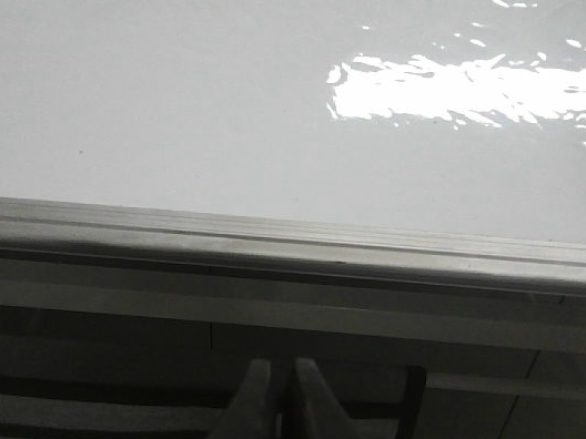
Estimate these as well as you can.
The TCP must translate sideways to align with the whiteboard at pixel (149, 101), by 5.6 cm left.
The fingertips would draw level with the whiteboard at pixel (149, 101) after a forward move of 15.2 cm.
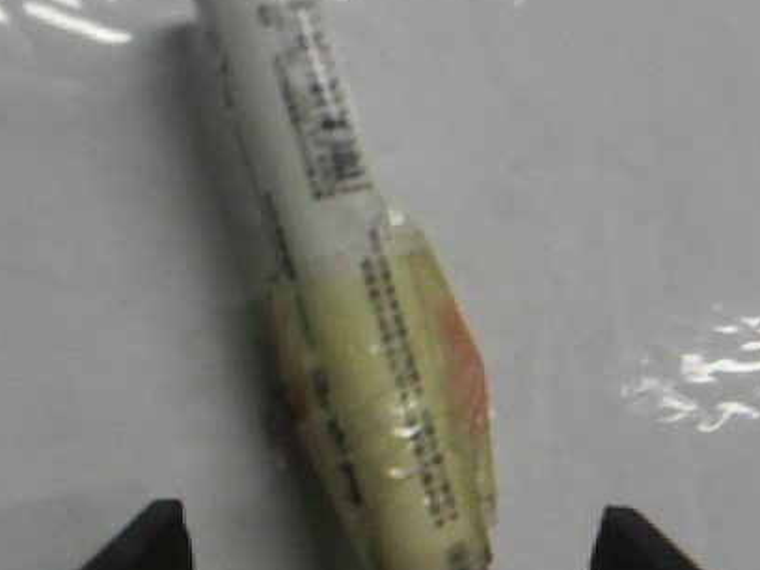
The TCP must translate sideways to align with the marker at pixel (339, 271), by 0.6 cm left.
